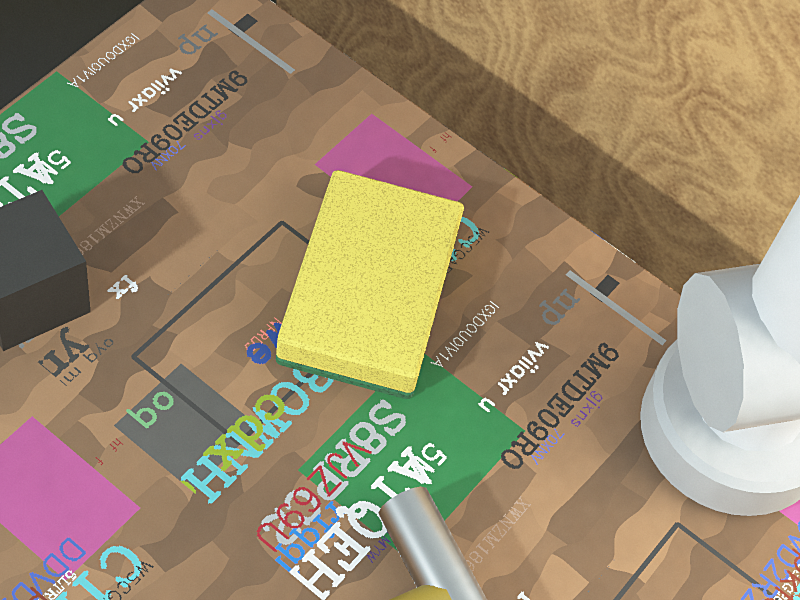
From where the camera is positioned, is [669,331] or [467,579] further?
[669,331]

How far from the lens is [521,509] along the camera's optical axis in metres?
0.822

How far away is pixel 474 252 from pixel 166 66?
0.209m

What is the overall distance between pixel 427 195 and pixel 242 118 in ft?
0.400

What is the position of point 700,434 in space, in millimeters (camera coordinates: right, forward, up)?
(149, 816, -67)

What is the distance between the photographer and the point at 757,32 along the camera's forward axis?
860mm

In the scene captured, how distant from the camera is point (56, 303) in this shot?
0.828 m

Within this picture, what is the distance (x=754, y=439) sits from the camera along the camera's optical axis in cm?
80.4

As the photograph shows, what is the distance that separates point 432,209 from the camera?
0.880 meters

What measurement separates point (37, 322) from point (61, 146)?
12.1 centimetres

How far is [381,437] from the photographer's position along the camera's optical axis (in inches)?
32.85

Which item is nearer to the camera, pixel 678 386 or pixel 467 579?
pixel 467 579

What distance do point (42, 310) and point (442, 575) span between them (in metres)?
0.240

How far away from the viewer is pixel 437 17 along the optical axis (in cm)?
103.0

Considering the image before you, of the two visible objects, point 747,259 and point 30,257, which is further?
point 747,259

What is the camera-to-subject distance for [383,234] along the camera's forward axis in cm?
86.8

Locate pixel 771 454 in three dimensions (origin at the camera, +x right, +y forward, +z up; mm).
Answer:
(183, 815, -76)
